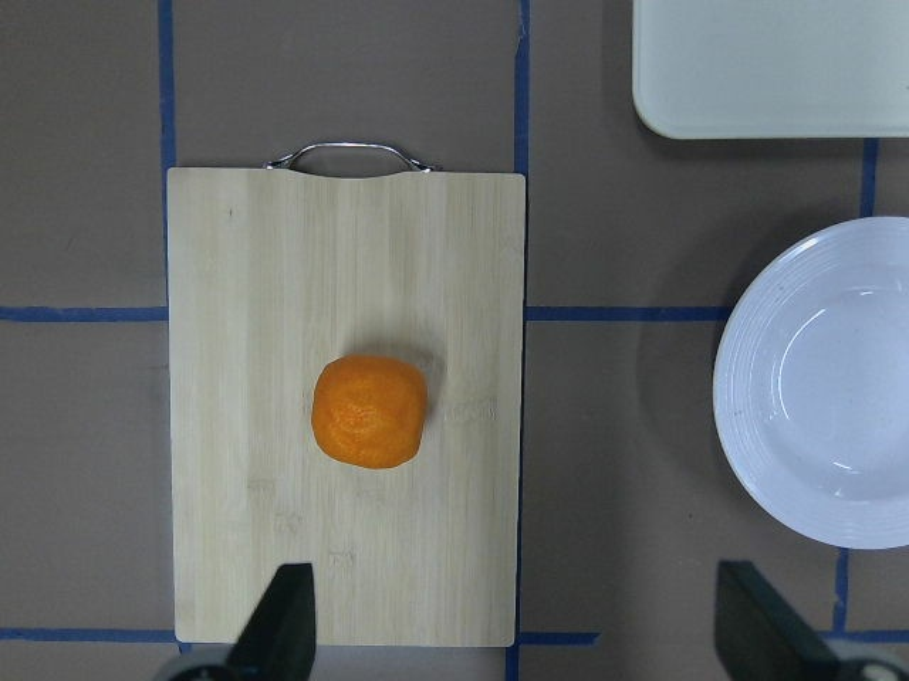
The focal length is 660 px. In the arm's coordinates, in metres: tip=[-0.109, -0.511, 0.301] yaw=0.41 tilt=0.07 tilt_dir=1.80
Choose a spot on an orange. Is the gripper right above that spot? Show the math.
Orange: at (367, 397)
Spot straight below the gripper: (474, 406)
Gap right in the image ≈ -0.065 m
Gap up in the image ≈ 0.016 m
Image right, in the arm's axes = (cos(yaw), sin(yaw)) = (cos(0.41), sin(0.41)) = (0.917, 0.399)
Image up, in the arm's axes = (-sin(yaw), cos(yaw)) = (-0.399, 0.917)
Move = gap right · image right + gap up · image up = -0.065 · (0.917, 0.399) + 0.016 · (-0.399, 0.917) = (-0.066, -0.011) m
Target = tip + move = (-0.109, -0.511) + (-0.066, -0.011) = (-0.175, -0.522) m
Length of the move = √((-0.066)² + (-0.011)²) = 0.067 m
Lined up (within 0.02 m)? 0.067 ≥ 0.02, so no
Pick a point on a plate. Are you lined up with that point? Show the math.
Plate: at (813, 358)
Spot straight below the gripper: (474, 406)
Gap right in the image ≈ 0.237 m
Gap up in the image ≈ 0.028 m
Image right, in the arm's axes = (cos(yaw), sin(yaw)) = (cos(0.41), sin(0.41)) = (0.917, 0.399)
Image up, in the arm's axes = (-sin(yaw), cos(yaw)) = (-0.399, 0.917)
Move = gap right · image right + gap up · image up = 0.237 · (0.917, 0.399) + 0.028 · (-0.399, 0.917) = (0.206, 0.120) m
Target = tip + move = (-0.109, -0.511) + (0.206, 0.120) = (0.097, -0.391) m
Length of the move = √(0.206² + 0.120²) = 0.238 m
Lined up (within 0.02 m)? 0.238 ≥ 0.02, so no
